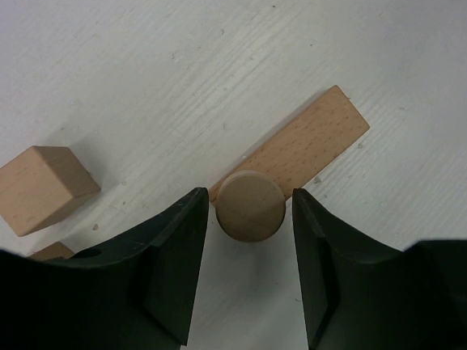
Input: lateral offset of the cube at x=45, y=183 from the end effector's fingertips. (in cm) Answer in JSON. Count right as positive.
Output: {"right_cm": -8.9}
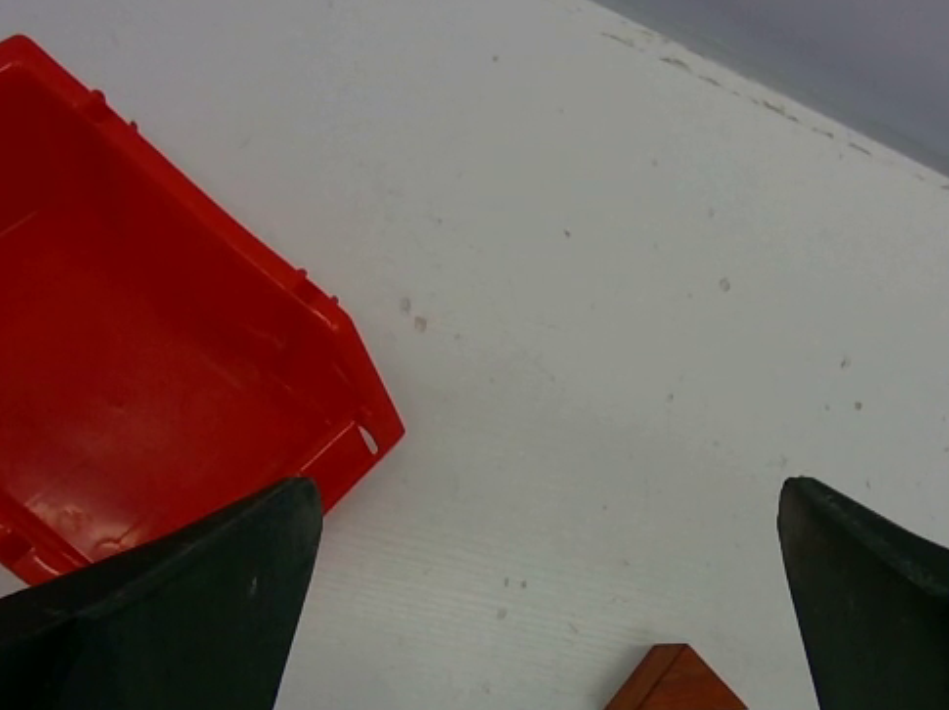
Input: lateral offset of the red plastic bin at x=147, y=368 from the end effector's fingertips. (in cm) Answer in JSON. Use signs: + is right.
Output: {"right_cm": -16.7}
